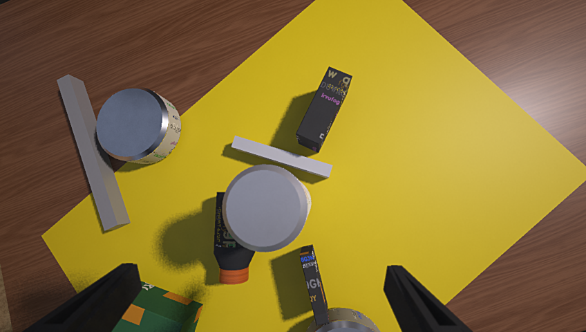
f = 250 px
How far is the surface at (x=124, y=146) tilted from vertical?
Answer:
90 deg
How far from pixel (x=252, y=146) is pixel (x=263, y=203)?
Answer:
132 mm
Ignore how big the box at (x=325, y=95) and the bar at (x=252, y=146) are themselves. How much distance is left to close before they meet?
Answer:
11 mm
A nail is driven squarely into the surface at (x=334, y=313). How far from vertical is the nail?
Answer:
90 deg
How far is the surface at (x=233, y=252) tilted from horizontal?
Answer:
16 deg
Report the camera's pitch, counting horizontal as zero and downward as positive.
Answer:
81 deg
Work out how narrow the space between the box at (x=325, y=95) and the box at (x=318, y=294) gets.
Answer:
101 mm
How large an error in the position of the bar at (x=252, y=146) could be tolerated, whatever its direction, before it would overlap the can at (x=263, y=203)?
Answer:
12 mm
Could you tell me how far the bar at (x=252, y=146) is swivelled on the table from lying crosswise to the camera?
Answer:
18 deg
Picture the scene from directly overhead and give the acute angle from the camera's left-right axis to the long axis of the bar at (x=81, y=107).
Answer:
66 deg
